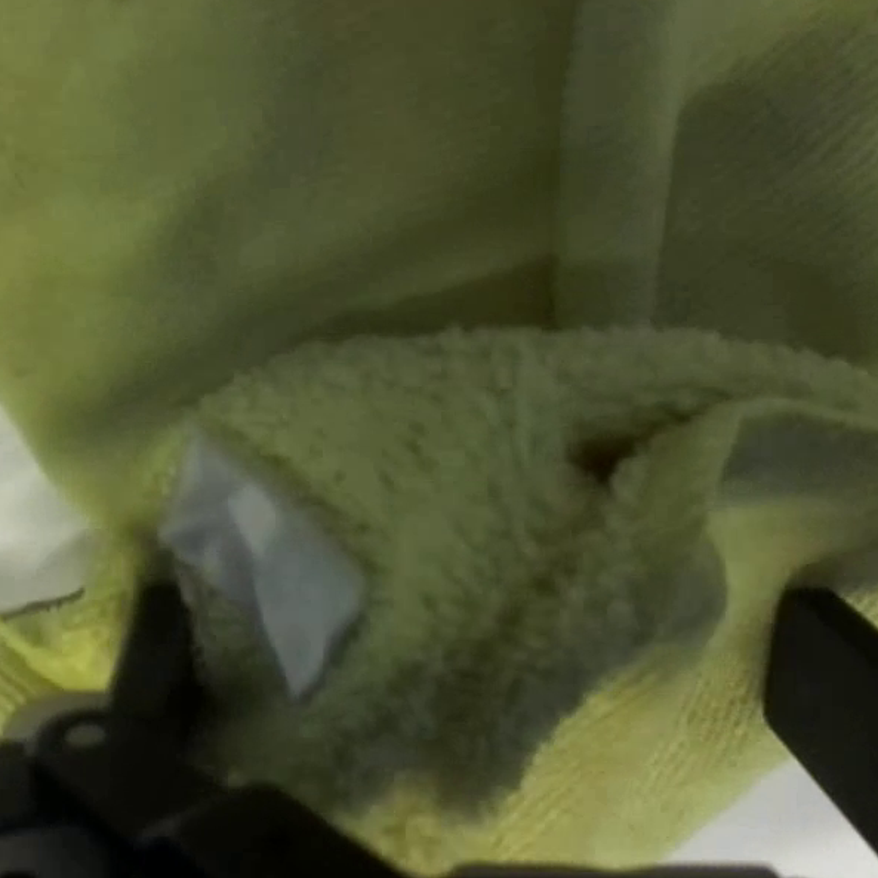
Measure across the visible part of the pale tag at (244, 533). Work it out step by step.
Physical size ≈ 3.1 cm
Opposite edges: (187, 462), (335, 646)
Size in pixels = √((335 - 187)² + (646 - 462)²) = 236 px
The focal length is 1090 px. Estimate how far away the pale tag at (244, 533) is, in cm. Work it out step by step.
Distance = focal length × physical size / size in pixels = 1090 × 3.1 / 236 = 14.3 cm
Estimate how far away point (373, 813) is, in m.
0.138
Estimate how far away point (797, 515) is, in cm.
14.1
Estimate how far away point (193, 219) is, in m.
0.141
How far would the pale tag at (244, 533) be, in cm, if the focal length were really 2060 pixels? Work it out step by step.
Distance = focal length × physical size / size in pixels = 2060 × 3.1 / 236 = 27.1 cm
